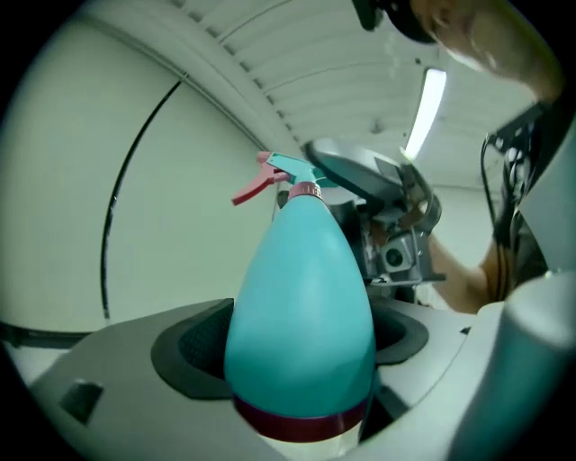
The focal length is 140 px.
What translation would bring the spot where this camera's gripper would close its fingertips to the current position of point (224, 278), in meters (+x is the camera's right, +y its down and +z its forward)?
(-0.738, 0.470, 1.219)

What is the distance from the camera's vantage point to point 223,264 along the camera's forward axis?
1.321m

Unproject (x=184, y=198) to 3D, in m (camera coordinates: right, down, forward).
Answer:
(-0.868, -0.255, 0.917)

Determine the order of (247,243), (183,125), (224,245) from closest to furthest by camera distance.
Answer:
(183,125) < (224,245) < (247,243)

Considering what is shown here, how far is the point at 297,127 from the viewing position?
5.512 ft

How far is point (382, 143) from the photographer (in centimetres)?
164.0

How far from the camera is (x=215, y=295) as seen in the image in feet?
4.011

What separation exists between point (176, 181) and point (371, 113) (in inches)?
86.06

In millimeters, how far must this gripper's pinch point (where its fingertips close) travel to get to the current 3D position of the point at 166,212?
1182

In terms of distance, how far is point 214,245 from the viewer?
121.3 centimetres

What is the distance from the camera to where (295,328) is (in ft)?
0.198

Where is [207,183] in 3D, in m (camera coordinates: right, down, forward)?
(-0.774, -0.428, 1.086)

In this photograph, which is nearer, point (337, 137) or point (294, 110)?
point (294, 110)

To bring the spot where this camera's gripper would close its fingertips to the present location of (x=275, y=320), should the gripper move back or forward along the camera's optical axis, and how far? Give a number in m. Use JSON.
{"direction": "back", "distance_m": 0.047}

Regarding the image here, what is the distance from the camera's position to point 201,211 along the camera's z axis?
1.064 m

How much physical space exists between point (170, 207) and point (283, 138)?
1637mm

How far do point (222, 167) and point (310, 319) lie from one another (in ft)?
4.952

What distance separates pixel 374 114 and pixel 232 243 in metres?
2.315

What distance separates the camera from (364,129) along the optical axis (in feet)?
4.903

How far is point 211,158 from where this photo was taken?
1.076 meters

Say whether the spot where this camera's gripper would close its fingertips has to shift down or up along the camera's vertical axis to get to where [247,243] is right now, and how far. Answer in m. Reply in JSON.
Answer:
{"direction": "down", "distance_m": 0.114}

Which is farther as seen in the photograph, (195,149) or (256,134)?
(256,134)

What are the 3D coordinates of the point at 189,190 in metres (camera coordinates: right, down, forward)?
(-0.851, -0.329, 0.944)

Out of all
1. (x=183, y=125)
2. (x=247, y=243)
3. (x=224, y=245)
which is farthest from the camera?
(x=247, y=243)

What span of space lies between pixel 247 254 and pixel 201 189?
0.935 meters

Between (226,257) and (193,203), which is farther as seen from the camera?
(226,257)

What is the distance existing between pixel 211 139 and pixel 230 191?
0.558 m
